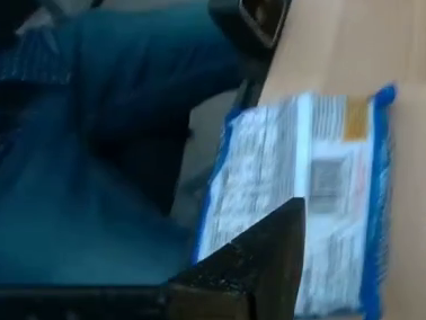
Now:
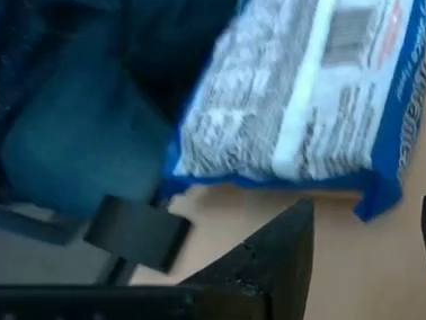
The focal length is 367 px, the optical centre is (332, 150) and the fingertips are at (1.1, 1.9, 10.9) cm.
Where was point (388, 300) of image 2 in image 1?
out of view
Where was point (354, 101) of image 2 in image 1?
[340, 251]
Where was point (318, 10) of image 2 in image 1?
[297, 162]
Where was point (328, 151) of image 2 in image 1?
[326, 298]
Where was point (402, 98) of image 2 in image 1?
[376, 240]
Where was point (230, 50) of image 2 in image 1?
[224, 191]
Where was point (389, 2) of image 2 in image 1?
[354, 155]
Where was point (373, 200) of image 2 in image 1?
out of view
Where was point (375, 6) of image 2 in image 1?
[343, 158]
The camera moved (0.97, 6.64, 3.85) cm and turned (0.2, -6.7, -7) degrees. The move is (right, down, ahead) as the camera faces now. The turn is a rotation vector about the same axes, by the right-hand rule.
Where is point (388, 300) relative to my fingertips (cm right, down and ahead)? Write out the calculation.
In image 1: out of view, so can't triangulate
Depth by eye ≈ 13.0 cm
Right of the camera = (x - centre x) × depth / focal length = (388 - 332) × 13.0 / 367 = 2.0 cm
Down from the camera = (y - centre y) × depth / focal length = (300 - 150) × 13.0 / 367 = 5.3 cm
From the fingertips = (right, down, depth) - fingertips = (2.0, 5.3, 13.0) - (1.1, 1.9, 10.9) = (0.9, 3.4, 2.1) cm
Would closing now pinch that exact spot? no
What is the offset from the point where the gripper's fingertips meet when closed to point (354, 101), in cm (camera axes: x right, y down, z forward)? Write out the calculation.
In image 1: (340, 251)
Lens distortion: small
With the camera's turn undone = (340, 251) rotated by (-0.2, 6.7, 7) degrees = (371, 256)
Disparity in y = 256 - 101 = 155 px
Pixels from centre = 256 - 150 = 106 px
Depth = (focal length × move down - pixels from centre × move ahead) / disparity = (367 × 6.64 - 106 × 3.85) / 155 = (2436.88 - 408.1) / 155 = 2028.78 / 155 = 13.1 cm
Right of the camera = (x - centre x) × depth / focal length = (354 - 332) × 13.1 / 367 = 0.8 cm
Down from the camera = (y - centre y) × depth / focal length = (101 - 150) × 13.1 / 367 = -1.7 cm
From the fingertips = (right, down, depth) - fingertips = (0.8, -1.7, 13.1) - (1.1, 1.9, 10.9) = (-0.3, -3.6, 2.2) cm
Would closing now pinch that exact spot? no
